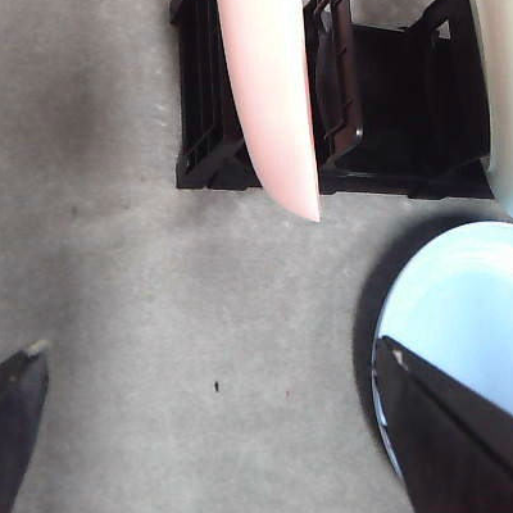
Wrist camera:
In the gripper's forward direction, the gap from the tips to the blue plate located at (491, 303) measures 235 mm.
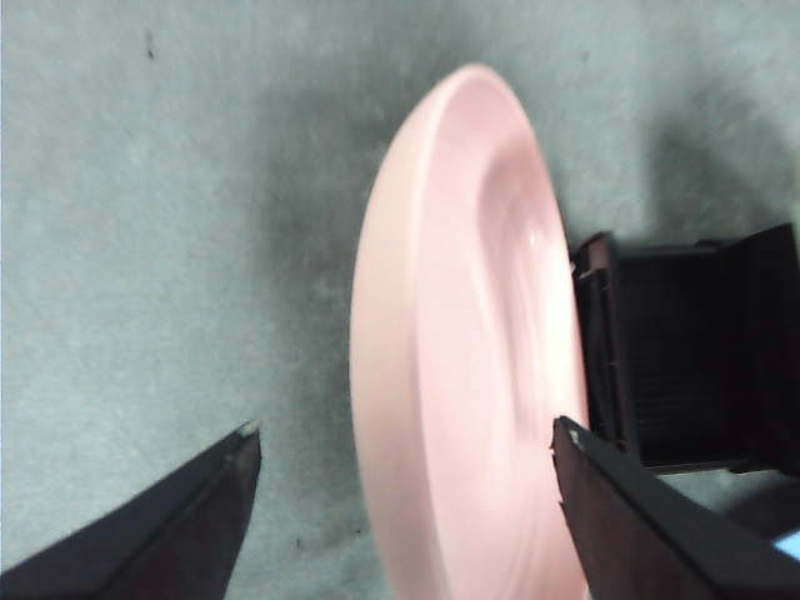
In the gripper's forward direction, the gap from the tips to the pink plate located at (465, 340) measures 103 mm.
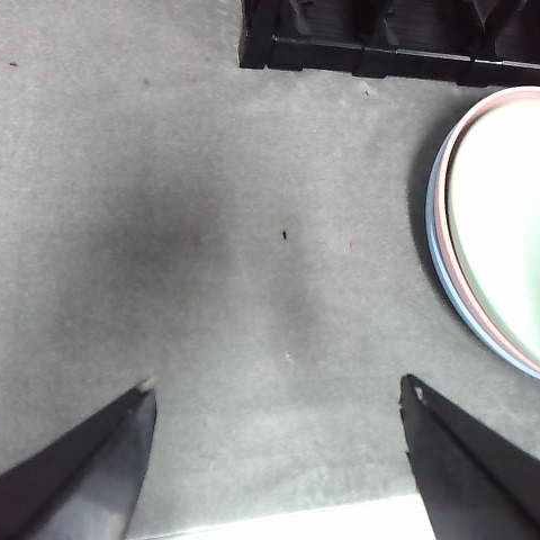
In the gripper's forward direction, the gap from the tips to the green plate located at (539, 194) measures 252 mm.
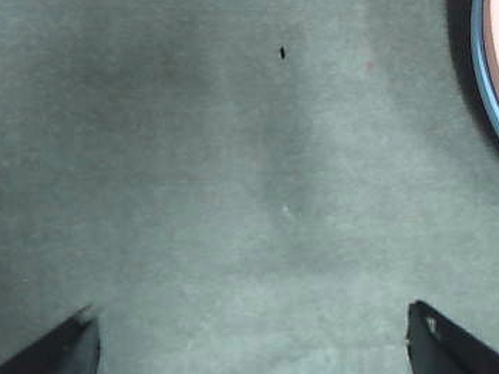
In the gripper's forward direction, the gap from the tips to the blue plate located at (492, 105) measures 176 mm.
